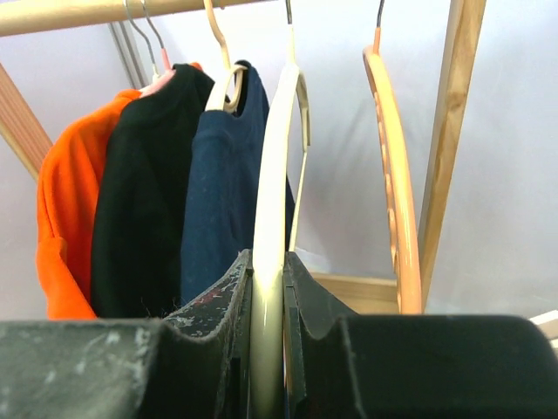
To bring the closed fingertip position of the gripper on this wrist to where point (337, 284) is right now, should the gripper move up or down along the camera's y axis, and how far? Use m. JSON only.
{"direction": "down", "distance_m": 0.122}

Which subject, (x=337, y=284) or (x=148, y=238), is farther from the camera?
(x=337, y=284)

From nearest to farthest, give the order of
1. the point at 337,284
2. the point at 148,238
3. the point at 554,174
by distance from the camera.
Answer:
the point at 148,238, the point at 554,174, the point at 337,284

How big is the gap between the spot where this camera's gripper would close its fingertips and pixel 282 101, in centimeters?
8.5

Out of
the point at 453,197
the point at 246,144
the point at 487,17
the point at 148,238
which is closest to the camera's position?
the point at 148,238

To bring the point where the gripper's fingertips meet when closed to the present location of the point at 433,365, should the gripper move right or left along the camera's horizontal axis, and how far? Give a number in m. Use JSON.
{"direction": "right", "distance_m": 0.018}

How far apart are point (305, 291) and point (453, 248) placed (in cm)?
56.2

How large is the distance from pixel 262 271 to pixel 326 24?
484 millimetres

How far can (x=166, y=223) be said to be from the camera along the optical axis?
0.248 meters

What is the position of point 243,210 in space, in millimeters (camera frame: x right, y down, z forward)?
(-27, -1, 264)

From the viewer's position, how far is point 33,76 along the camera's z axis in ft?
2.055

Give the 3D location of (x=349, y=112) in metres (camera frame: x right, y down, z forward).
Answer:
(0.115, -0.163, 0.556)

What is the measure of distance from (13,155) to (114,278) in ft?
1.961

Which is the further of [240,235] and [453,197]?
[453,197]

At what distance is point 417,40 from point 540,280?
0.406 metres

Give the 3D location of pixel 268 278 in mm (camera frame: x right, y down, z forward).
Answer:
(-4, 23, 118)

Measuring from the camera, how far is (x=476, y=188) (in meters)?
0.502

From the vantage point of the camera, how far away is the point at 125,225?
0.220 metres

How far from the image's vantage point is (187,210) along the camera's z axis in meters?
0.211

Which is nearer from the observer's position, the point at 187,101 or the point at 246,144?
the point at 246,144

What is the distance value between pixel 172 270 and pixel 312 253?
581 millimetres

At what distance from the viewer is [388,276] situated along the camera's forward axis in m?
0.704

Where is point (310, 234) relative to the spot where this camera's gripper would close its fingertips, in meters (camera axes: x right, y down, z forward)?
(0.076, 0.029, 0.621)

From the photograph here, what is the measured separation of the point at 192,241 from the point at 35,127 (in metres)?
0.402

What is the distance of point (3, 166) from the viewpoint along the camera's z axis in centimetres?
62.1

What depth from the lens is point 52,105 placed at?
0.663 meters

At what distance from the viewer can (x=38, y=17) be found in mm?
326
